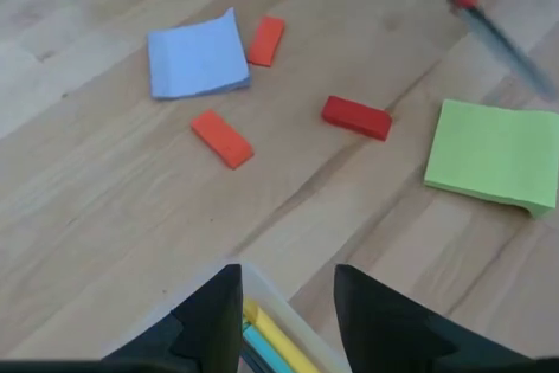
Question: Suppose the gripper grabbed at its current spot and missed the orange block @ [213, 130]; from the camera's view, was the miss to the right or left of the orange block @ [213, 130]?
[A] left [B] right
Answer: B

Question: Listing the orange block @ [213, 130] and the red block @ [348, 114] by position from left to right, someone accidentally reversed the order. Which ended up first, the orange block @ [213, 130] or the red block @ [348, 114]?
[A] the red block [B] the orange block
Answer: A

